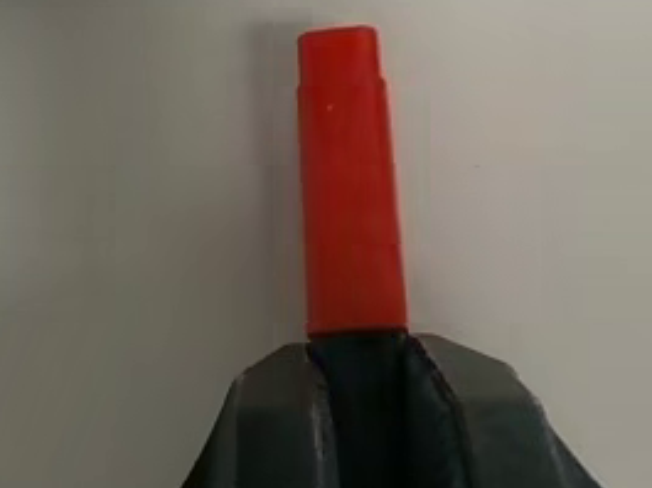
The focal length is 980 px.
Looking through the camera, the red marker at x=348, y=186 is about 10.3 centimeters away.
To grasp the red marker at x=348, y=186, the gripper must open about 1.0 centimeters.
